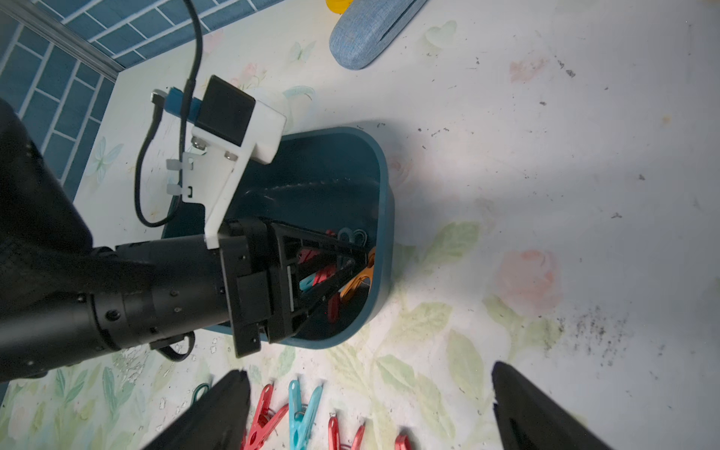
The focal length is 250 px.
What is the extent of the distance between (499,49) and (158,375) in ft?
1.705

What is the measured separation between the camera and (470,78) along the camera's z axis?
257mm

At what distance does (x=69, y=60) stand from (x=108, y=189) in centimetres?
31.2

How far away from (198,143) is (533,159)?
0.254m

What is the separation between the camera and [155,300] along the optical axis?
14.0 centimetres

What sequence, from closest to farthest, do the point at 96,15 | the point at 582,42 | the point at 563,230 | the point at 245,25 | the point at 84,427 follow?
the point at 563,230
the point at 582,42
the point at 84,427
the point at 245,25
the point at 96,15

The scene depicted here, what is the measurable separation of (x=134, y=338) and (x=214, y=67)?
468 millimetres

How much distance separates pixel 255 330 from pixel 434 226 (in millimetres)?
166

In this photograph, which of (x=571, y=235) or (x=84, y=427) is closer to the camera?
(x=571, y=235)

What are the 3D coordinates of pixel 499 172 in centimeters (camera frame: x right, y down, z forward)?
(12.1, -5.0, 22.5)

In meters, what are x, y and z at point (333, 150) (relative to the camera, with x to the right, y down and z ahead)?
(-0.028, -0.073, 0.240)

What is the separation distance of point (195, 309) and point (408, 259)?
166 millimetres

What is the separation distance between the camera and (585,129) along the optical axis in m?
0.208

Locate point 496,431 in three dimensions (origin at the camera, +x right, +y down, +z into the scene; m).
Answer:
(0.096, 0.133, 0.181)

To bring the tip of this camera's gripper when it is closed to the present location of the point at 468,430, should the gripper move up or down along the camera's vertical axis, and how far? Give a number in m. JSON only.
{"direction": "down", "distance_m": 0.086}

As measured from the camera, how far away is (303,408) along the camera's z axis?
9.30 inches

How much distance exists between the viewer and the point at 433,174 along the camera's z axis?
0.246 metres

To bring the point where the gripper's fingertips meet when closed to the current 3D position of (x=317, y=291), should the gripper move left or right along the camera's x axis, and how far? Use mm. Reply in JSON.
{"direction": "left", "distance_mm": 32}

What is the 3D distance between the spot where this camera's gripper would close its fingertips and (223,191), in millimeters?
124

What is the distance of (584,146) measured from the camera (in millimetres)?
205

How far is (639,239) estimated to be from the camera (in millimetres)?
179

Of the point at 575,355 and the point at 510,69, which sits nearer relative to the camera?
the point at 575,355

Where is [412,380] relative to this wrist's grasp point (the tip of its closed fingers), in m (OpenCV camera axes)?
(0.040, 0.063, 0.114)

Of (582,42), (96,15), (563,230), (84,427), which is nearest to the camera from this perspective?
(563,230)

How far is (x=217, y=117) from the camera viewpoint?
14.8 cm

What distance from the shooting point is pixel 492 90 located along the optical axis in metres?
0.245

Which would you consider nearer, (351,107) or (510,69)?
(510,69)
